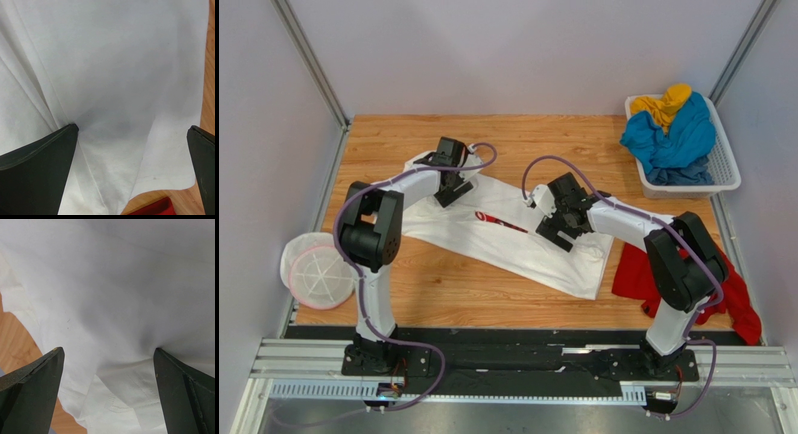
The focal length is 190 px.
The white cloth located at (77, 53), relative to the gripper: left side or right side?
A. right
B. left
B.

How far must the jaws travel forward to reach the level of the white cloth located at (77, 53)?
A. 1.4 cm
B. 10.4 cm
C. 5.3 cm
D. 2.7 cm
D.

